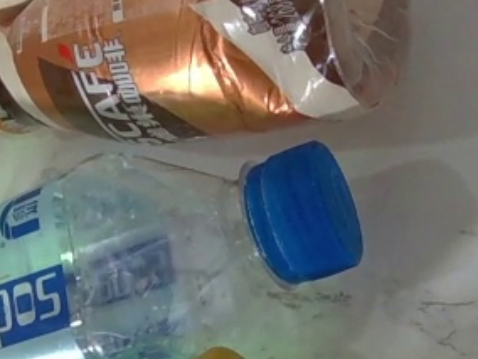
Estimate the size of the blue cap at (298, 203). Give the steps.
Real size: about 3.1 cm
Edge pixels: (281, 151), (323, 278)
Apparent size = sqrt((323 - 281)^2 + (278 - 151)^2) = 134 px
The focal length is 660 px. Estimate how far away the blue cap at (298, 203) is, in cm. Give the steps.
Depth = focal length * real size / apparent size = 660 * 3.1 / 134 = 15.3 cm
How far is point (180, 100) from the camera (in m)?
0.164
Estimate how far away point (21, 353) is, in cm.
16.7
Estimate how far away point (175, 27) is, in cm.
15.3
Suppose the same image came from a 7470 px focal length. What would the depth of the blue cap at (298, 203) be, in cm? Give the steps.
Depth = focal length * real size / apparent size = 7470 * 3.1 / 134 = 172.8 cm
